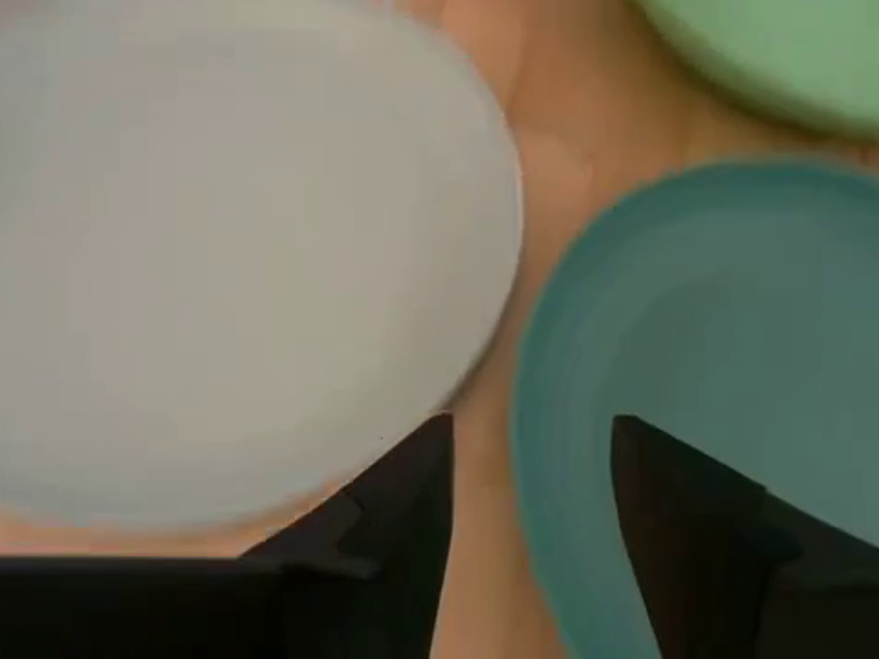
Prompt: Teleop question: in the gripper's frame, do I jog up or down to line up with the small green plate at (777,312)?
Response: Shift down.

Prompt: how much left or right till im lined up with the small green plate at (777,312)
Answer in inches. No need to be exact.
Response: Probably 5 inches right.

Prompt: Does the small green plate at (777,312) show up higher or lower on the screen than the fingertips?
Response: The small green plate at (777,312) is higher in the image.

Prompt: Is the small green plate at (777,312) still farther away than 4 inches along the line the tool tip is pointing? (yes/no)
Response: yes

